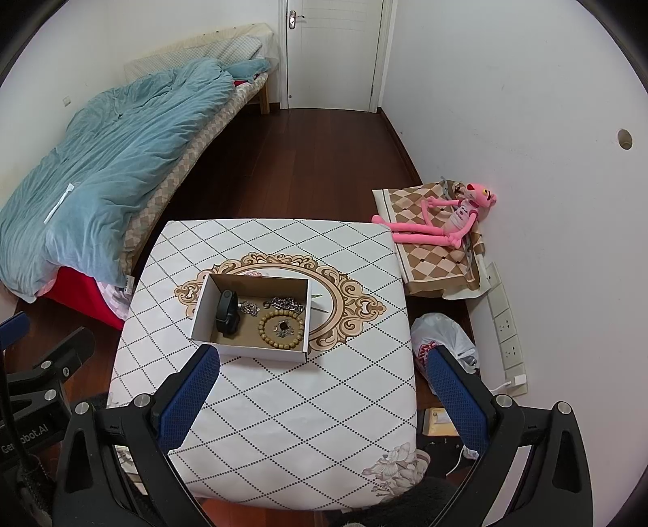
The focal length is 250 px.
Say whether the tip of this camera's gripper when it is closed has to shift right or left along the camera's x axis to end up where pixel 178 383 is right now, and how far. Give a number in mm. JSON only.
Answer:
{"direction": "left", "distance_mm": 55}

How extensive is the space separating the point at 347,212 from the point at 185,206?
903mm

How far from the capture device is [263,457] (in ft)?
0.99

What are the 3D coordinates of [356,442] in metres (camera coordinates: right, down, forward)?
(0.053, 0.258, 0.321)

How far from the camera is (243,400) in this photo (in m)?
0.35

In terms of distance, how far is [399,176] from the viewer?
4.747 feet

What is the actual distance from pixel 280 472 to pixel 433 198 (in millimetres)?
959

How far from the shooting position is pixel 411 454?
12.03 inches

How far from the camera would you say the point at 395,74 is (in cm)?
145.4

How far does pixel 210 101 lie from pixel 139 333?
3.344 ft

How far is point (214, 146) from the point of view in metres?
1.60

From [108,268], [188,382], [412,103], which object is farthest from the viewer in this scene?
[412,103]

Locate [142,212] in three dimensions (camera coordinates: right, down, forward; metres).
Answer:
(-0.526, -0.186, 0.577)

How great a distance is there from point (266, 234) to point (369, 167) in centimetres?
118.7

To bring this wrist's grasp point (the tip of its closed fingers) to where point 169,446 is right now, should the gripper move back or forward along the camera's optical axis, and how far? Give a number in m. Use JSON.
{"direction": "back", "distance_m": 0.071}

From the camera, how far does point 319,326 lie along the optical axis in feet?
1.41

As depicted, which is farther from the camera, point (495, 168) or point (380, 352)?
point (495, 168)

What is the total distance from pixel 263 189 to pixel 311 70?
1.42 metres

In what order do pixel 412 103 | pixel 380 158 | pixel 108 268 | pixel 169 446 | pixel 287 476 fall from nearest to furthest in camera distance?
pixel 169 446, pixel 287 476, pixel 108 268, pixel 412 103, pixel 380 158

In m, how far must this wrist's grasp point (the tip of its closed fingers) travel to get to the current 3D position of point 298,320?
0.30

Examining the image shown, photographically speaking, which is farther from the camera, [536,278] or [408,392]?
[536,278]

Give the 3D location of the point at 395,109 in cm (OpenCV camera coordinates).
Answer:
(58.1, -131.5, 159.7)

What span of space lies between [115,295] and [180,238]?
0.25m

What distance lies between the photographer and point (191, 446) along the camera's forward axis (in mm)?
296

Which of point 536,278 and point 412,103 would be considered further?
point 412,103

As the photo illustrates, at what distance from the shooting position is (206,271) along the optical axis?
18.89 inches

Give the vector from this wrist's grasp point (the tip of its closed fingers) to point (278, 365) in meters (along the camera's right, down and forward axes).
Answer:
(-0.072, 0.110, 0.258)
